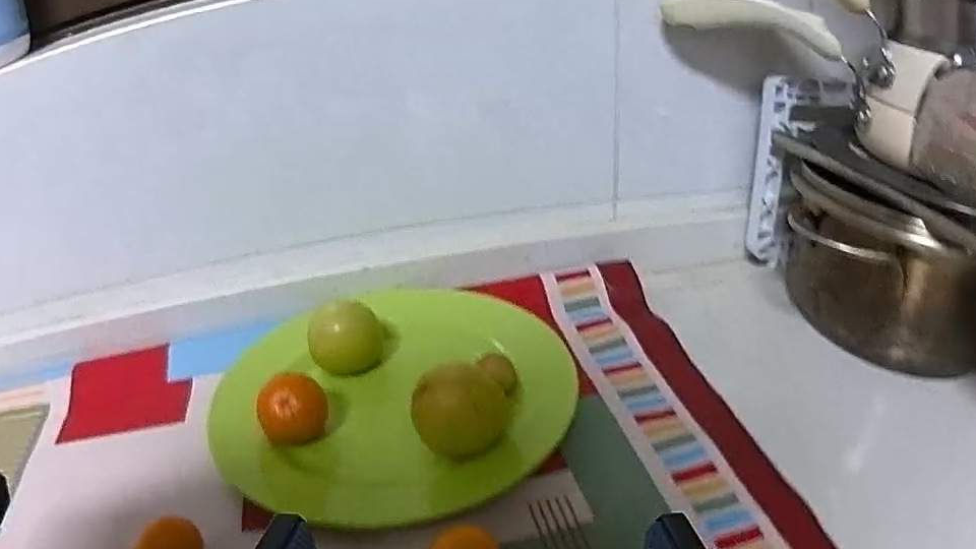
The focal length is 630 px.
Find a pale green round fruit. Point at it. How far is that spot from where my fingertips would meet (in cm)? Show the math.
Where the fingertips would meet: pixel (483, 525), depth ≈ 12.9 cm
Pale green round fruit: pixel (343, 330), depth ≈ 38.3 cm
Forward = object depth − fingertip depth = 38.3 − 12.9 = 25.4 cm
Right of the fingertips ≈ -8.5 cm
Down from the fingertips ≈ -5.0 cm
Distance = √(forward² + right² + down²) = √(25.4² + (-8.5)² + (-5.0)²) = 27.2 cm
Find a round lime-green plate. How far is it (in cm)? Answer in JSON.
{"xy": [370, 473], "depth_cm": 32.5}
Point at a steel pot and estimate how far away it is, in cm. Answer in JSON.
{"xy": [873, 281], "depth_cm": 35.3}
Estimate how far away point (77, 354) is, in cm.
41.9
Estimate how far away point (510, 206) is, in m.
0.465
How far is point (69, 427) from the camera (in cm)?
37.5
